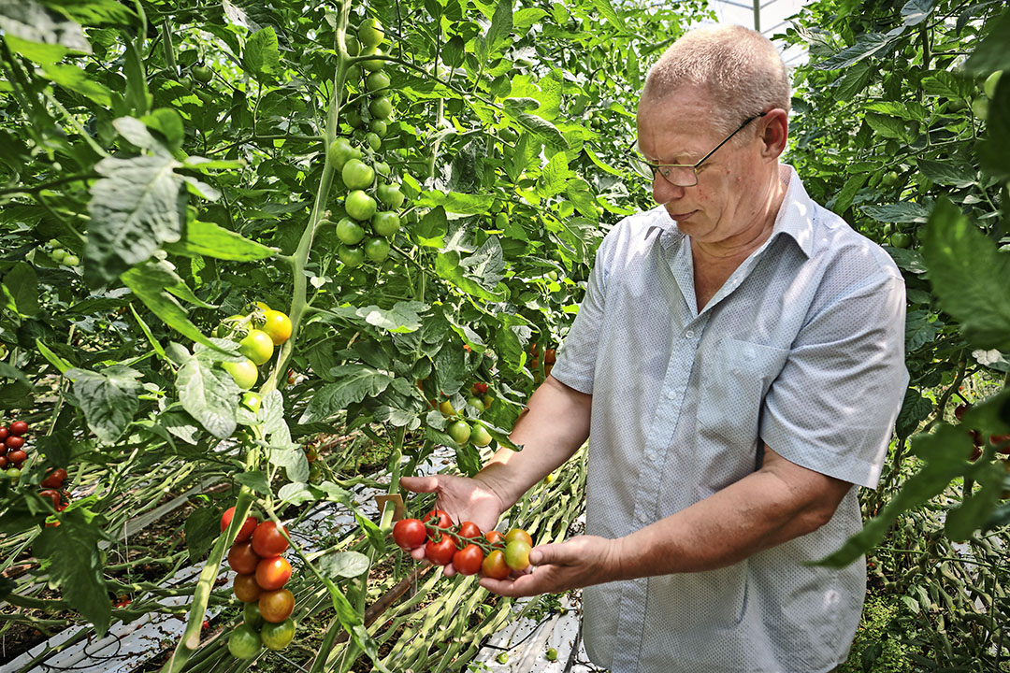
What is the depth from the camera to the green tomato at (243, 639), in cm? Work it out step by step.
Edge pixels: (242, 623), (242, 660)
Actual size parallel to the image plane ~ 4.7 cm
Size in pixels = 660 - 623 = 37 px
Focal length ~ 700 px
Distance = focal length * actual size / size in pixels = 700 * 4.7 / 37 = 88.9 cm
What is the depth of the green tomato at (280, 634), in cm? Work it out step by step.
Edge pixels: (260, 633), (295, 633)
Actual size parallel to the image plane ~ 4.4 cm
Size in pixels = 295 - 260 = 35 px
Distance = focal length * actual size / size in pixels = 700 * 4.4 / 35 = 88.0 cm
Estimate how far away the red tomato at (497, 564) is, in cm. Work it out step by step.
Edge pixels: (480, 569), (510, 569)
Actual size parallel to the image plane ~ 4.7 cm
Size in pixels = 510 - 480 = 30 px
Distance = focal length * actual size / size in pixels = 700 * 4.7 / 30 = 109.7 cm
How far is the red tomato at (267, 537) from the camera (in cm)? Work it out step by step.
Edge pixels: (251, 542), (288, 542)
Actual size parallel to the image plane ~ 4.6 cm
Size in pixels = 288 - 251 = 37 px
Distance = focal length * actual size / size in pixels = 700 * 4.6 / 37 = 87.0 cm
